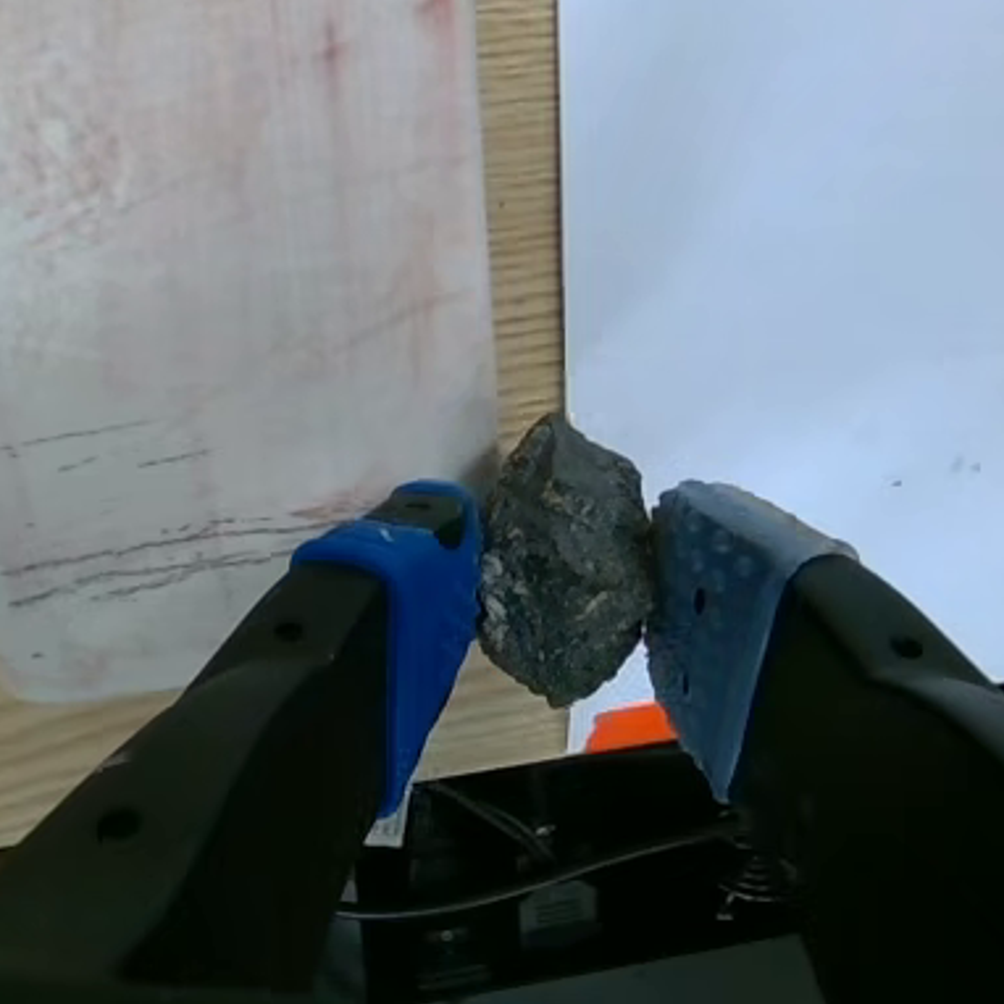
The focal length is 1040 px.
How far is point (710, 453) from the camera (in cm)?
13.4
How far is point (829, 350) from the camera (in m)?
0.13
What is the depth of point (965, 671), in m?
0.10
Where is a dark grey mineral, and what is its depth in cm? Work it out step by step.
Pixel: (563, 569)
Endpoints: (560, 706), (573, 430)
Size in the image = √((573 - 560)² + (706 - 430)²) = 276 px
Real size ≈ 3.7 cm
Distance = focal length × real size / size in the image = 1040 × 3.7 / 276 = 13.9 cm
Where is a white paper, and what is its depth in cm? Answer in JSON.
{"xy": [921, 135], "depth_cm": 12.1}
